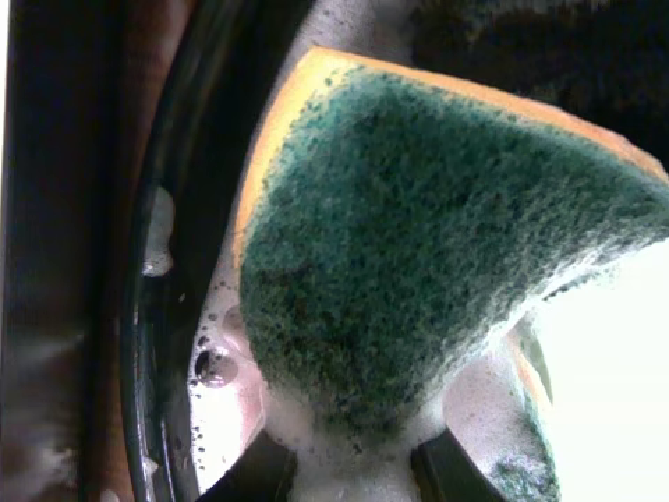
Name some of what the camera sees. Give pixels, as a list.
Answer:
- green-and-yellow sponge (435, 251)

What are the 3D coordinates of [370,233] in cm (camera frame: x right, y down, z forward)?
(0.6, -0.3, 7.0)

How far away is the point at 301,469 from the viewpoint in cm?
6.2

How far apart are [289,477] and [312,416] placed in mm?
15

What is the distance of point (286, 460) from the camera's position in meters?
0.064

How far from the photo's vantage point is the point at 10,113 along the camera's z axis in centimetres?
7.4

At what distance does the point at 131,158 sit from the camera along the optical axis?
9.1 centimetres

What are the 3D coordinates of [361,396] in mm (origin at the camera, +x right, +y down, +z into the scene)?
(5, 24, 73)

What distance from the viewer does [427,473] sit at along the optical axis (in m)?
0.062

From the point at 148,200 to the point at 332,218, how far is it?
4.3 cm

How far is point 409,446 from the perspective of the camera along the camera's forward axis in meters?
0.068

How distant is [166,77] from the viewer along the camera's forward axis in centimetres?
8.8

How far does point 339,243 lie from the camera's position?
0.231 ft
